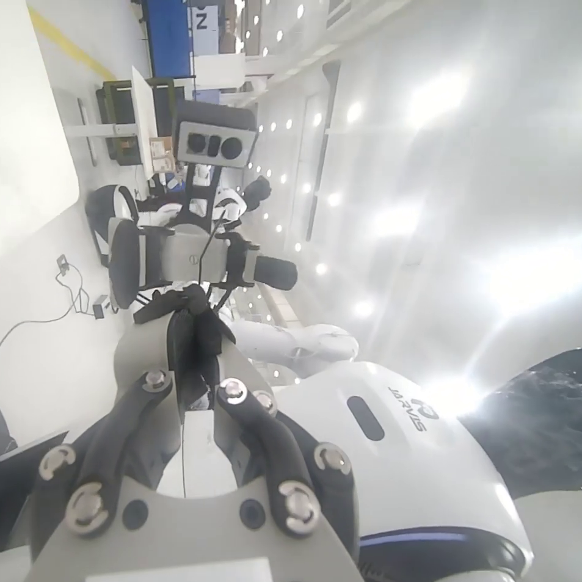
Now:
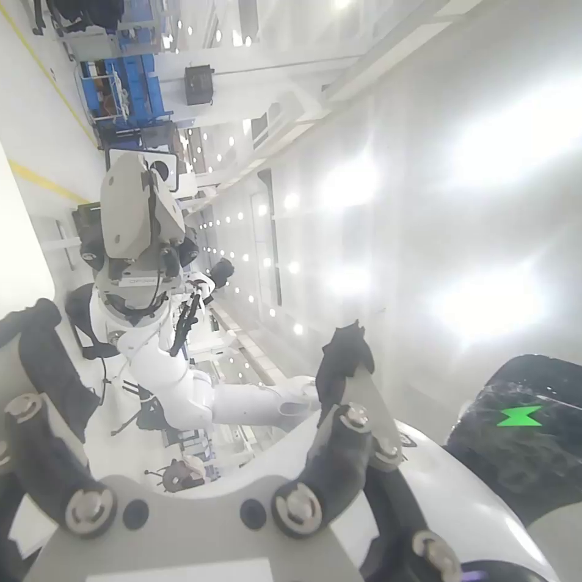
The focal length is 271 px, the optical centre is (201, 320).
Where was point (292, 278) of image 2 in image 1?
[329, 210]
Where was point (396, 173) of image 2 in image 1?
[498, 90]
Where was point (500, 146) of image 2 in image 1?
out of view
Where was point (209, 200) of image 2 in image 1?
[256, 96]
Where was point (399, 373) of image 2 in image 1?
[411, 329]
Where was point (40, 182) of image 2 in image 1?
[59, 42]
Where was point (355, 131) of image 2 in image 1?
[469, 16]
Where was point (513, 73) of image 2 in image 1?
out of view
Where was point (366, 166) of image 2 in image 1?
[464, 74]
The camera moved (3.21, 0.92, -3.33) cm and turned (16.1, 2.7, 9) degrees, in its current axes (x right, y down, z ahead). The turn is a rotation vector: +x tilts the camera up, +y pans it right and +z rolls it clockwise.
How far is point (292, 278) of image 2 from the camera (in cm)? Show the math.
Match in image 1: (329, 210)
Lens distortion: small
With the camera's turn undone = (329, 210) rotated by (-16.1, -2.7, -9) degrees = (293, 277)
Disparity in x = 293 - 292 = 1 px, too small to triangulate
Depth by eye ~ 749.7 cm
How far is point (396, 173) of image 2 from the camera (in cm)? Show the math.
Match in image 1: (498, 90)
Lens distortion: small
With the camera's turn undone = (498, 90) rotated by (-16.1, -2.7, -9) degrees = (398, 173)
Disparity in x = 398 - 396 = 2 px, too small to triangulate
Depth by eye ~ 504.0 cm
